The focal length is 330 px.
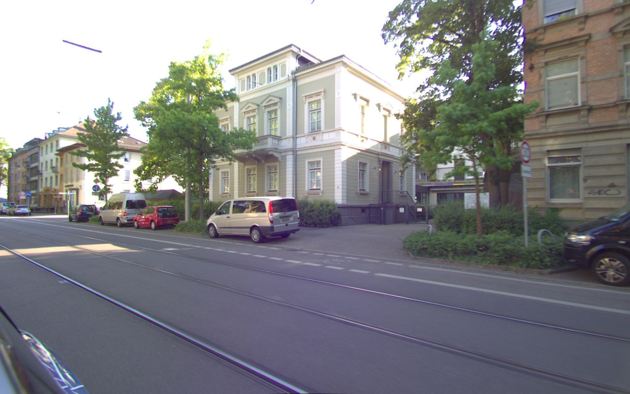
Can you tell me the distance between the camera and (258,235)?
13598 mm

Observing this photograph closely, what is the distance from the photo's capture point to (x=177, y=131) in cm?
1640

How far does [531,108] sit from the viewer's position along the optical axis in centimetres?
867

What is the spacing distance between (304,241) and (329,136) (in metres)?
8.29

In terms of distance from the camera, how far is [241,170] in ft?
81.7

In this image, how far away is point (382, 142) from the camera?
23.2 m

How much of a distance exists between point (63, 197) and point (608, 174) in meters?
64.6

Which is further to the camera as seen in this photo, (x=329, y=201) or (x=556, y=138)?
(x=329, y=201)

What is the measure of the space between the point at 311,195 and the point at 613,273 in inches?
604

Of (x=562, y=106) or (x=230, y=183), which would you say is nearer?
(x=562, y=106)

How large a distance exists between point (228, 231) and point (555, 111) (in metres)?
14.2

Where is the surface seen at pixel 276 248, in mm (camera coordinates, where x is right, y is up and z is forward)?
(-1275, -1919, 12271)

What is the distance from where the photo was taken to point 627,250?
22.1 feet

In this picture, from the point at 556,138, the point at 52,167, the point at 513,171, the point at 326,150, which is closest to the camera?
the point at 556,138

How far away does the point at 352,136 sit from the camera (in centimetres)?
2035

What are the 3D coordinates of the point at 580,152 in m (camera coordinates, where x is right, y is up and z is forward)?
(10.35, 1.61, 12.55)

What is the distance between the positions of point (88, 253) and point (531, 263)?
40.8ft

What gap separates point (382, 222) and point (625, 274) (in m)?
16.2

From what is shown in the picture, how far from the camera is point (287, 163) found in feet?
71.5

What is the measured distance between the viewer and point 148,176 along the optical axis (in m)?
31.6

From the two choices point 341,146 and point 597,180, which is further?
point 341,146

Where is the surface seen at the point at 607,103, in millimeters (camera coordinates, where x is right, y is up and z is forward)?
(10738, 3230, 11819)

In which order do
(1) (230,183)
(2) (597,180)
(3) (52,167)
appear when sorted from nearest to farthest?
(2) (597,180)
(1) (230,183)
(3) (52,167)
